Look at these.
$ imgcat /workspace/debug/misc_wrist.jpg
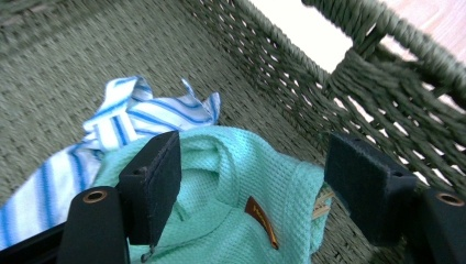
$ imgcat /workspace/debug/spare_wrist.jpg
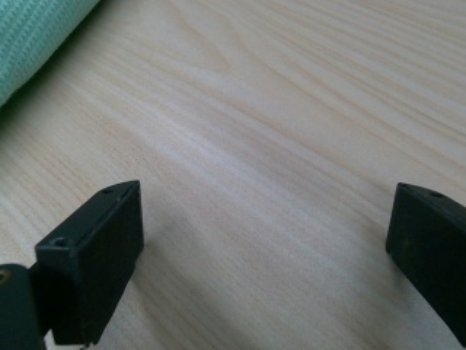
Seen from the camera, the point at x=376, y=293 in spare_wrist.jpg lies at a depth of 95 mm.
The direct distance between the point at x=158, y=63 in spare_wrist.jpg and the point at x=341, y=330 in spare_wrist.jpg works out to 127 mm.
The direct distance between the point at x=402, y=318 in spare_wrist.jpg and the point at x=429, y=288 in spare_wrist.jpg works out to 25 mm.
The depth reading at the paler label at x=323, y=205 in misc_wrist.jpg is 135 mm.
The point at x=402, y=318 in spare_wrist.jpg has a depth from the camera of 92 mm.
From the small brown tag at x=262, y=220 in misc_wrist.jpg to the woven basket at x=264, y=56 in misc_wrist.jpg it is 108 mm.
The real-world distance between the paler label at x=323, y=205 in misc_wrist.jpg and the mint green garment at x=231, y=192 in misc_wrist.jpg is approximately 57 mm.
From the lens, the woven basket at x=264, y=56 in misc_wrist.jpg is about 166 mm away.
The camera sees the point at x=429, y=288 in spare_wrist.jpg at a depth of 73 mm.
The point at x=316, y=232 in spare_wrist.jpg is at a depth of 105 mm.
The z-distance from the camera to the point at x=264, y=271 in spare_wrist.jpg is 98 mm.
